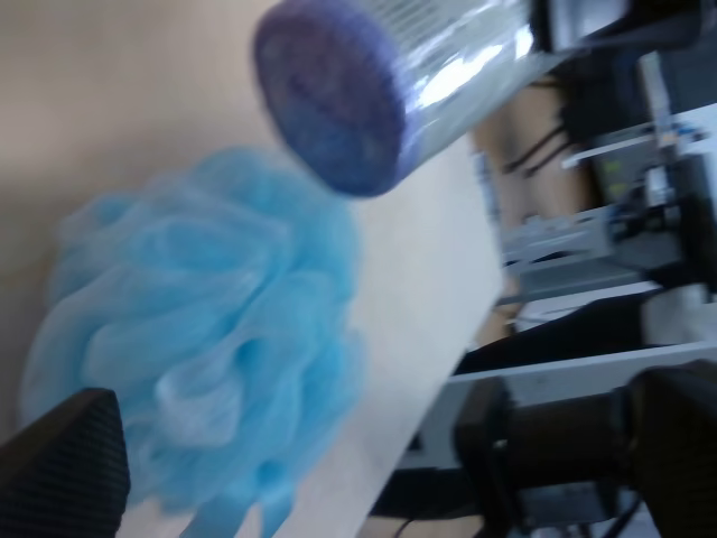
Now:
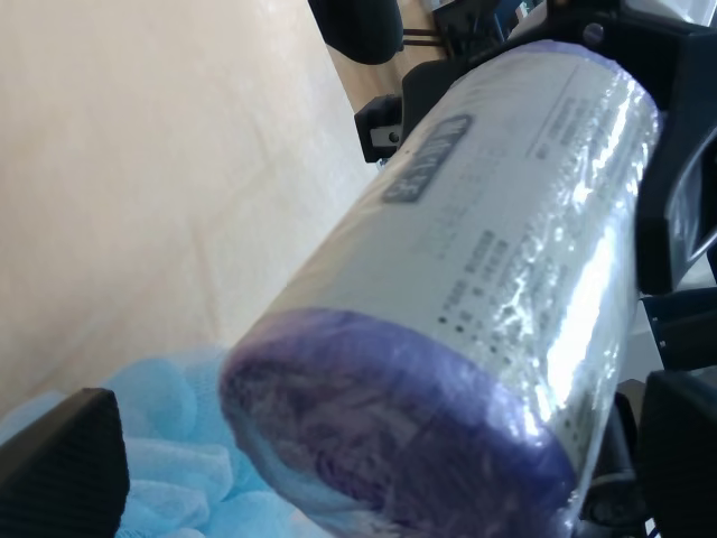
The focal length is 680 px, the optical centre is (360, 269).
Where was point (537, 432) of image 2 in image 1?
moved
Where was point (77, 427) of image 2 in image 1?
on the gripper
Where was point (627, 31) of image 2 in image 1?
out of view
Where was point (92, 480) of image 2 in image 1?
on the gripper
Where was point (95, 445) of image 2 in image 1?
on the gripper
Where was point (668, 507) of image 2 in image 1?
on the gripper
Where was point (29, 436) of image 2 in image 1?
on the gripper
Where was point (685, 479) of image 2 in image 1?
on the gripper
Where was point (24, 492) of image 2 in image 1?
on the gripper
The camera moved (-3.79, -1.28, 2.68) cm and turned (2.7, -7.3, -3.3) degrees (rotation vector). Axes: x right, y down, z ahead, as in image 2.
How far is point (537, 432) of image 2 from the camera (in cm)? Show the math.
Match in image 1: it moved, so can't triangulate
Depth ≈ 9.1 cm
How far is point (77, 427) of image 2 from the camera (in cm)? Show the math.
Match in image 1: it moves with the camera, so can't triangulate
Depth ≈ 10.1 cm
